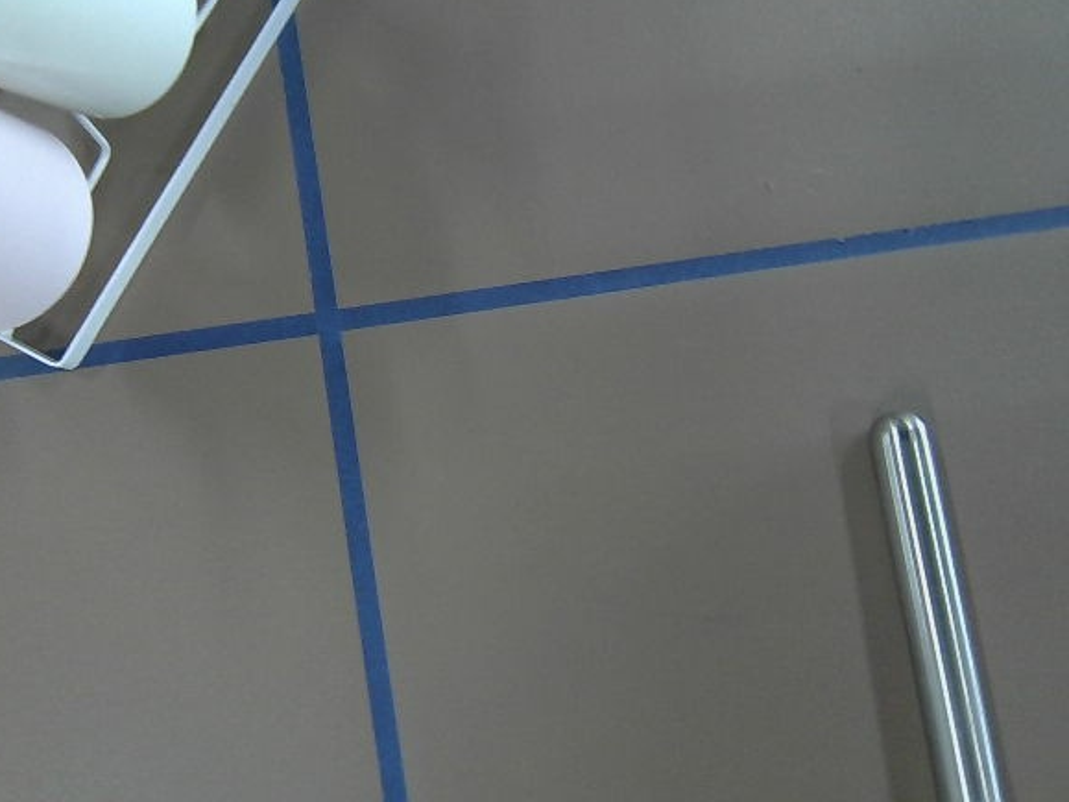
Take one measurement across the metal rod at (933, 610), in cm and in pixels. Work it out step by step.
Physical size ≈ 2.3 cm
Opposite edges: (907, 616), (964, 605)
Size in the image = √((964 − 907)² + (616 − 605)²) = 58 px
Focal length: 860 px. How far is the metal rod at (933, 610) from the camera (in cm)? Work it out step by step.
Depth = focal length × physical size / size in the image = 860 × 2.3 / 58 = 34.1 cm
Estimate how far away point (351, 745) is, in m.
0.360
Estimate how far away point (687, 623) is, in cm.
37.0
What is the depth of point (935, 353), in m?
0.386
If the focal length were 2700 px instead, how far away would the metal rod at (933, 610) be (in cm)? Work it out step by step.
Depth = focal length × physical size / size in the image = 2700 × 2.3 / 58 = 107.1 cm
